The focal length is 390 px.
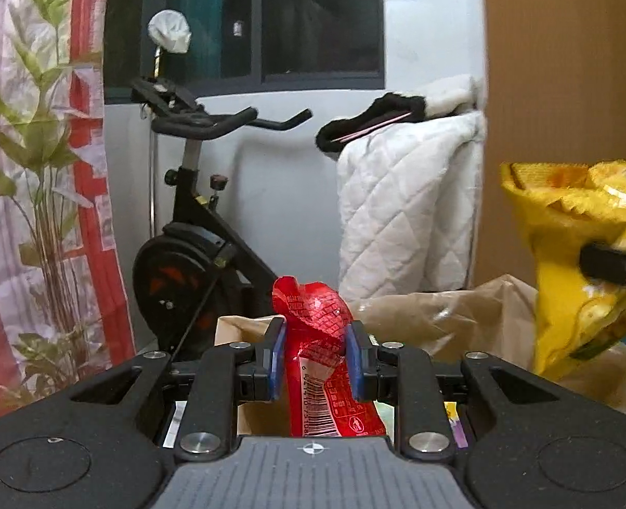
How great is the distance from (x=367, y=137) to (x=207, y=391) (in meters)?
0.875

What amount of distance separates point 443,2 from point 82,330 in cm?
138.9

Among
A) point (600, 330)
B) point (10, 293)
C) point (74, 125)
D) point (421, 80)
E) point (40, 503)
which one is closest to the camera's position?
point (40, 503)

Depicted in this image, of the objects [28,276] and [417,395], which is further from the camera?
[28,276]

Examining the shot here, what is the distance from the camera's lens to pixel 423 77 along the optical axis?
1065 mm

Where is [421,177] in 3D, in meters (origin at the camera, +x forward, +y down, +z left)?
(0.733, -0.150, -0.214)

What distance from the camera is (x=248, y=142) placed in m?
1.337

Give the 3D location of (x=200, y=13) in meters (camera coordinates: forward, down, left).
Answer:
(1.407, -1.037, 0.490)

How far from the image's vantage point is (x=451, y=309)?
37.3 cm

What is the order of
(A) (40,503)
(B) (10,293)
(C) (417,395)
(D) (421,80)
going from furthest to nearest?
(D) (421,80) > (B) (10,293) > (C) (417,395) > (A) (40,503)

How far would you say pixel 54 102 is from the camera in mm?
698

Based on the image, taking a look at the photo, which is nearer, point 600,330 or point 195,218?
point 600,330

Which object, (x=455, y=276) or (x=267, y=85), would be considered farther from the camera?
(x=267, y=85)

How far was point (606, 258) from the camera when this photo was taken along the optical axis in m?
0.162

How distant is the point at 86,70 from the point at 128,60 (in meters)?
0.758

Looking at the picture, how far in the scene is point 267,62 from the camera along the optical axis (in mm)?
1363

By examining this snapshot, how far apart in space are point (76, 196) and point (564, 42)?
3.469ft

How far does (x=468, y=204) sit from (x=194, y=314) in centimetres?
91.4

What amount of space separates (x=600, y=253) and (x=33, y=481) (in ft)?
0.775

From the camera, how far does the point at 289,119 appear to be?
46.48 inches

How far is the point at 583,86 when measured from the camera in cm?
45.9

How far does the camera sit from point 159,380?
0.086 meters

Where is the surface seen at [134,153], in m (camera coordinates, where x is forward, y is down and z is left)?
(1.367, -0.385, 0.696)
